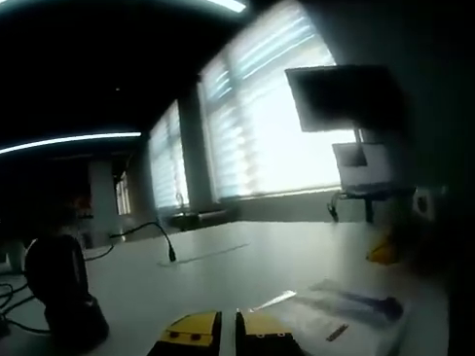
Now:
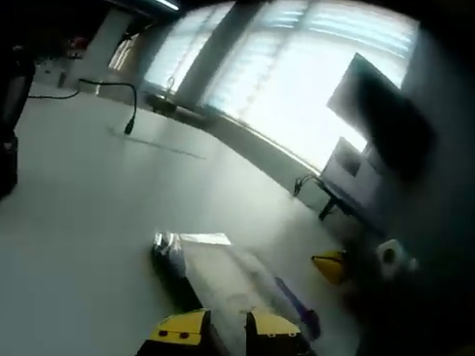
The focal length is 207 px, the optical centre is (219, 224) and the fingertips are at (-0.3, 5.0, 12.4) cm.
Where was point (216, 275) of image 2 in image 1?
[290, 320]
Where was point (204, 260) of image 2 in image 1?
[279, 314]
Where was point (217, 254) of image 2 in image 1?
[287, 305]
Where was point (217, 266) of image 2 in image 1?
[290, 313]
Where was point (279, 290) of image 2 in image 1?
[348, 301]
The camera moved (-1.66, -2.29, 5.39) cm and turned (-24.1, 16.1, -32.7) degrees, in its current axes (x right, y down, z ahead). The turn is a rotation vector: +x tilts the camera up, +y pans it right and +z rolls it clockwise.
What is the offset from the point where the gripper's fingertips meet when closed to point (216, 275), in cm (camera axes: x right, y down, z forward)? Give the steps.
In image 1: (290, 320)
Lens distortion: too large to triangulate
Estimated depth: about 17.8 cm
Right of the camera = (x - centre x) * depth / focal length = (216 - 219) * 17.8 / 207 = -0.3 cm
Down from the camera = (y - centre y) * depth / focal length = (275 - 224) * 17.8 / 207 = 4.4 cm
From the fingertips = (right, down, depth) - fingertips = (-0.3, 4.4, 17.8) - (-0.3, 5.0, 12.4) = (0.0, -0.6, 5.4) cm
Would the fingertips close on that exact spot? no
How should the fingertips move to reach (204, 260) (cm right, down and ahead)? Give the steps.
In image 1: (279, 314)
Lens distortion: too large to triangulate
Estimated depth: about 18.9 cm
Right of the camera = (x - centre x) * depth / focal length = (204 - 219) * 18.9 / 207 = -1.4 cm
Down from the camera = (y - centre y) * depth / focal length = (260 - 224) * 18.9 / 207 = 3.3 cm
From the fingertips = (right, down, depth) - fingertips = (-1.4, 3.3, 18.9) - (-0.3, 5.0, 12.4) = (-1.1, -1.7, 6.5) cm
Would the fingertips close on that exact spot? no
